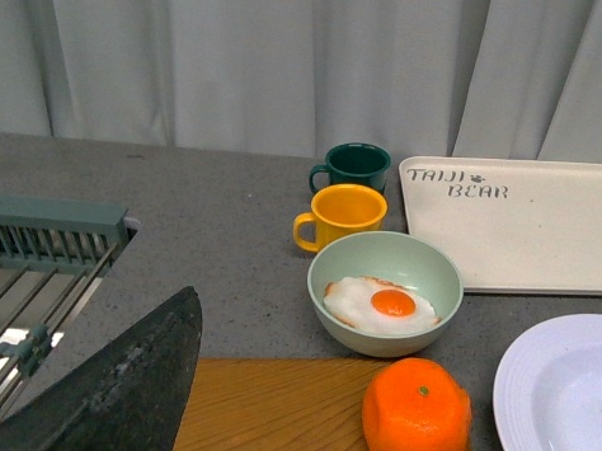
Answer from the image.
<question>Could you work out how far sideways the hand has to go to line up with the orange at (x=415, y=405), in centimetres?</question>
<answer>Close to 2.4 centimetres right.</answer>
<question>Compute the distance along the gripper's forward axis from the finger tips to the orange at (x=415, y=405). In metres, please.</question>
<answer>About 0.138 metres along the axis.</answer>
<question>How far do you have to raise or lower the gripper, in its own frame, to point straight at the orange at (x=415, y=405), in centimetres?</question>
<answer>The gripper should go 19.9 centimetres down.</answer>
